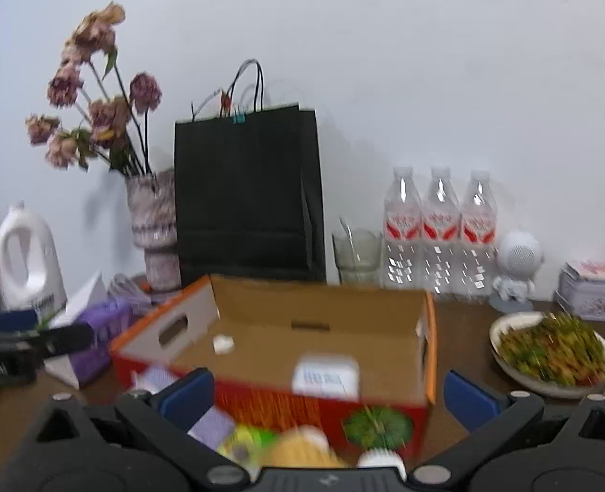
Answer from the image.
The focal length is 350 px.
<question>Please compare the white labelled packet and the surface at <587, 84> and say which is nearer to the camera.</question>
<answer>white labelled packet</answer>
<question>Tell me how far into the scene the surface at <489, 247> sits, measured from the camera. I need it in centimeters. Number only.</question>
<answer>51.2</answer>
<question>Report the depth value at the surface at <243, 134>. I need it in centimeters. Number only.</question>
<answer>56.0</answer>
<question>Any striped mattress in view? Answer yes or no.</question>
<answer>No.</answer>
